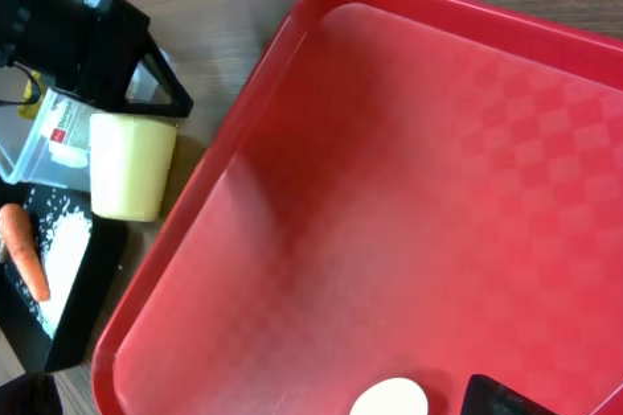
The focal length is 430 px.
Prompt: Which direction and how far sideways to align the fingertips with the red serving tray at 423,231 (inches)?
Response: It's 3.7 in right.

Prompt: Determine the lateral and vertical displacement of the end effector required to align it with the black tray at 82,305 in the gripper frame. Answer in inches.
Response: It's 6.7 in left and 6.4 in down in the gripper's frame.

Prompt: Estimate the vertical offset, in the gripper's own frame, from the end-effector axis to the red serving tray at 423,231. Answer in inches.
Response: Move 1.0 in down.

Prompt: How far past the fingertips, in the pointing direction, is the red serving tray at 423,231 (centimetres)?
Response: 14.9 cm ahead.

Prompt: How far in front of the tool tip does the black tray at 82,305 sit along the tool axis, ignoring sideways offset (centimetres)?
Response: Estimated 27.7 cm.

